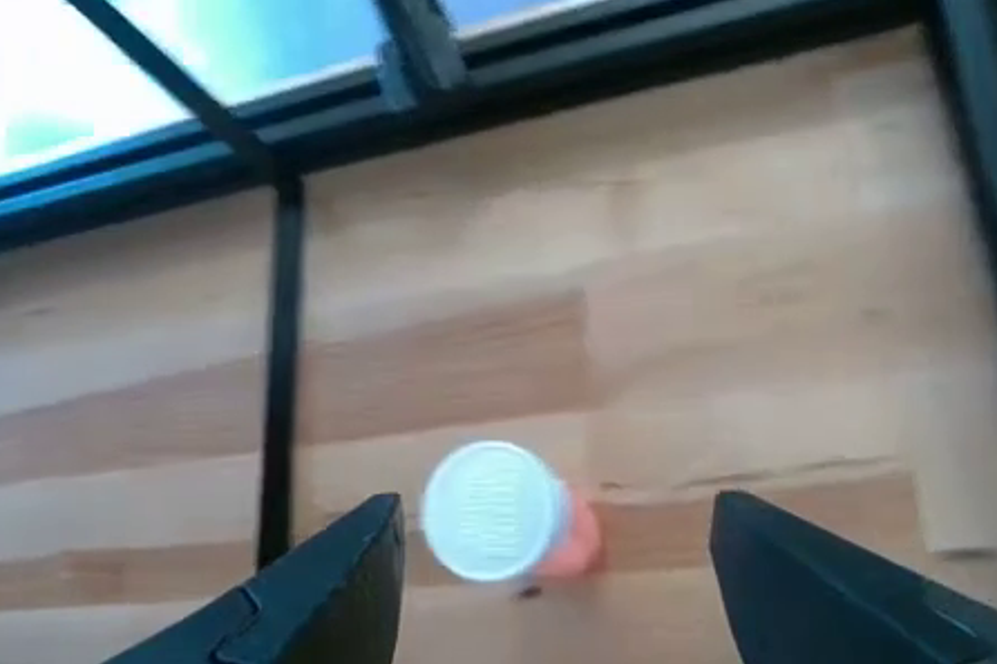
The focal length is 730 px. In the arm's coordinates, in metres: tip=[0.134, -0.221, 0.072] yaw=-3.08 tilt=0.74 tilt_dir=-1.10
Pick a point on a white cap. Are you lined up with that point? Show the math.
White cap: pixel (495, 499)
Spot straight below the gripper: (657, 565)
Gap right in the picture ≈ -0.022 m
Gap up in the picture ≈ 0.007 m
Picture right, in the arm's axes = (cos(yaw), sin(yaw)) = (cos(-3.08), sin(-3.08)) = (-0.998, -0.062)
Picture up, in the arm's axes = (-sin(yaw), cos(yaw)) = (0.062, -0.998)
Move = gap right × picture right + gap up × picture up = -0.022 × (-0.998, -0.062) + 0.007 × (0.062, -0.998) = (0.022, -0.006) m
New position = tip + move = (0.134, -0.221) + (0.022, -0.006) = (0.156, -0.227) m
Length of the move = √(0.022² + (-0.006)²) = 0.023 m
Lined up (within 0.02 m)? 0.023 ≥ 0.02, so no
